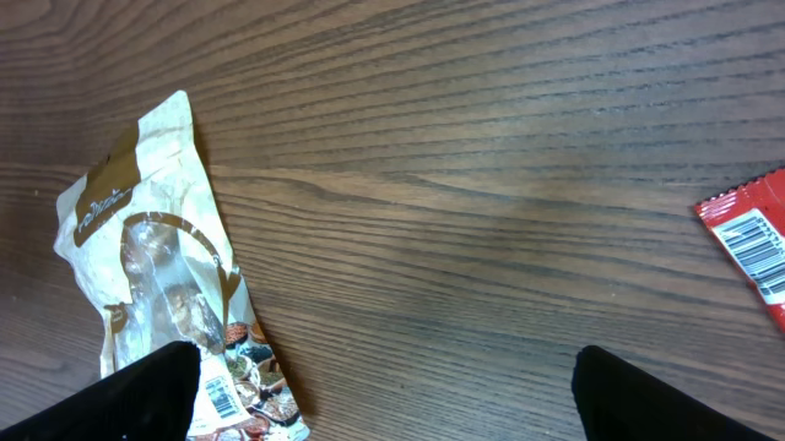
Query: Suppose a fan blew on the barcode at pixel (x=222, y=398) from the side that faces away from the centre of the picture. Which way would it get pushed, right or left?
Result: Right.
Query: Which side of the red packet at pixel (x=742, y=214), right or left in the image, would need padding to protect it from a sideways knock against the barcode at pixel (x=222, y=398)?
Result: Left.
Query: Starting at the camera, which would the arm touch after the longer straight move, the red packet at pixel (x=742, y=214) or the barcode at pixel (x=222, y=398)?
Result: The barcode.
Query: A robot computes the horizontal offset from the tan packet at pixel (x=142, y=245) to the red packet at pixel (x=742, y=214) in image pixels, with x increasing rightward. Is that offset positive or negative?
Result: Positive.
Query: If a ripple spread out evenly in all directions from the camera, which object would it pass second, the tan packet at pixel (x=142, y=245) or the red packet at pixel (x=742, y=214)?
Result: The tan packet.
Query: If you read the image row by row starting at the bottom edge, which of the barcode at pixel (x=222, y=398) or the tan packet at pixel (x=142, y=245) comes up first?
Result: The barcode.
